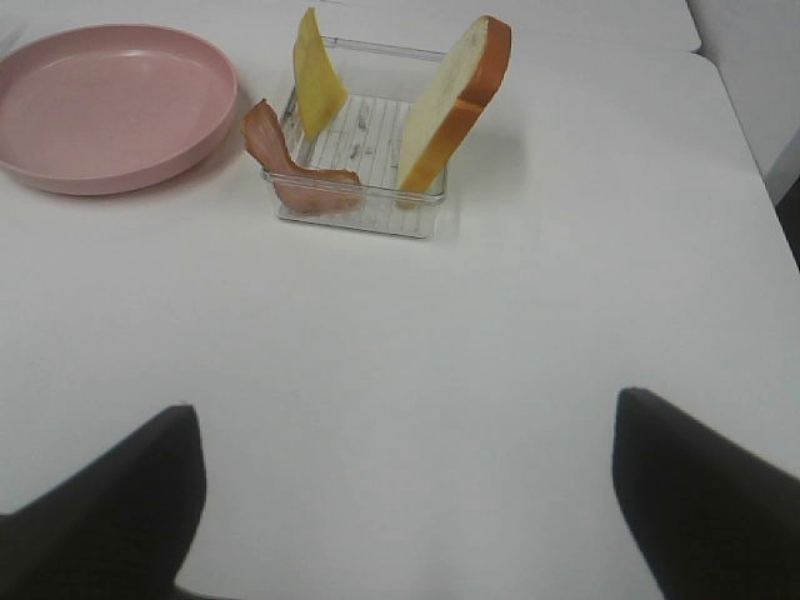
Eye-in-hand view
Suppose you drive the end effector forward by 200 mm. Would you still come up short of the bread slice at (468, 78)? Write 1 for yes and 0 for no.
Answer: 1
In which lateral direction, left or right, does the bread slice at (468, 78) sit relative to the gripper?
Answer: right
